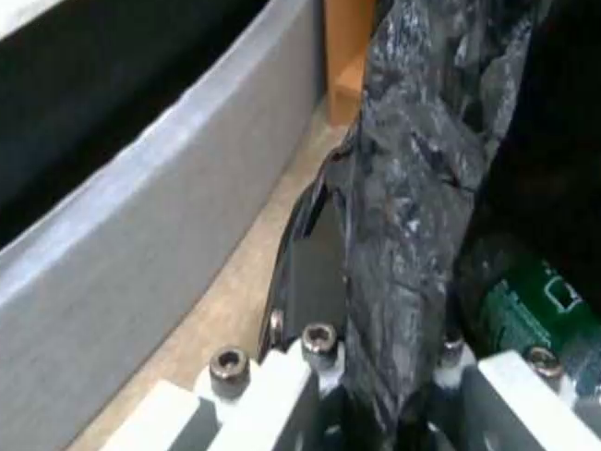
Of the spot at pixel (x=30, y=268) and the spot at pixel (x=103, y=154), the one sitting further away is the spot at pixel (x=103, y=154).
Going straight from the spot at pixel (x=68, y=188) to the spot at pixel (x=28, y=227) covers 0.047 m.
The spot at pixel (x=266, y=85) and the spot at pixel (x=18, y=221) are 0.333 m apart.
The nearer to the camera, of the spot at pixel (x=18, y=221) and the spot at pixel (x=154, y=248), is the spot at pixel (x=18, y=221).
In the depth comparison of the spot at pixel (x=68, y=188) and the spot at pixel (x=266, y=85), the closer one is the spot at pixel (x=68, y=188).
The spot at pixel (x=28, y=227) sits 0.442 m from the camera.
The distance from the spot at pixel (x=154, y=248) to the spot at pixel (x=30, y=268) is 0.128 m.
